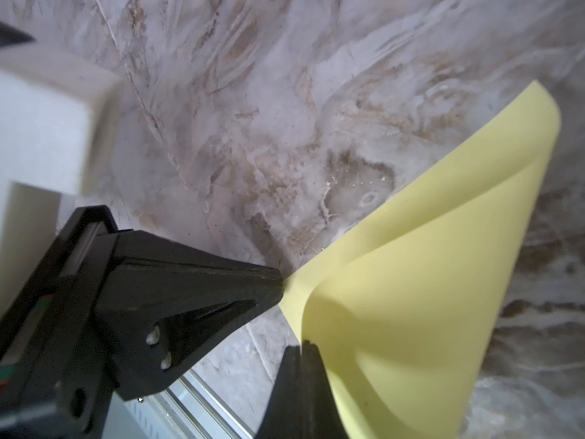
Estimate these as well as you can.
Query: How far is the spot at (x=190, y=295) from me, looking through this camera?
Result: About 0.107 m from the camera.
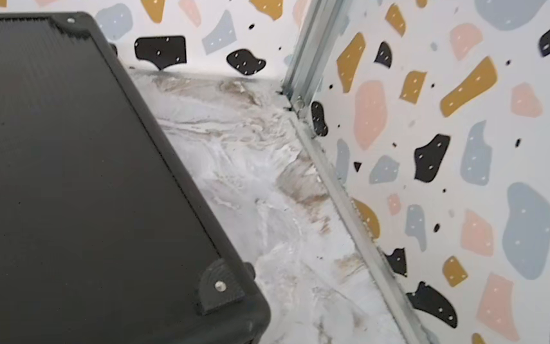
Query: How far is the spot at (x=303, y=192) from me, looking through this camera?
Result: About 0.399 m from the camera.
